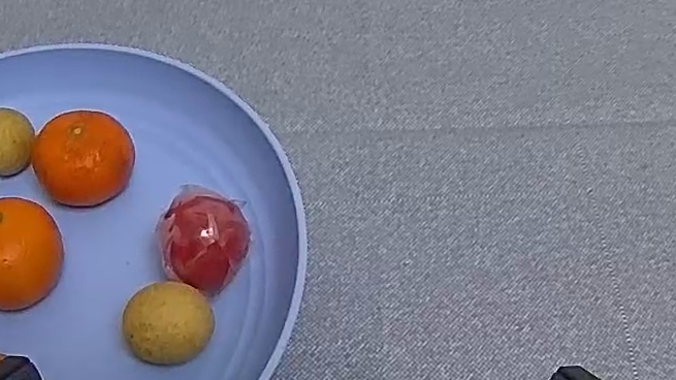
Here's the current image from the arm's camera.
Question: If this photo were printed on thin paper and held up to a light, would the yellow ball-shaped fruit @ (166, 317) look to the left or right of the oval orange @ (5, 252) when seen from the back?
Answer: Left

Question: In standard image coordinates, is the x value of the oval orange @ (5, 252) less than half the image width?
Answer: Yes

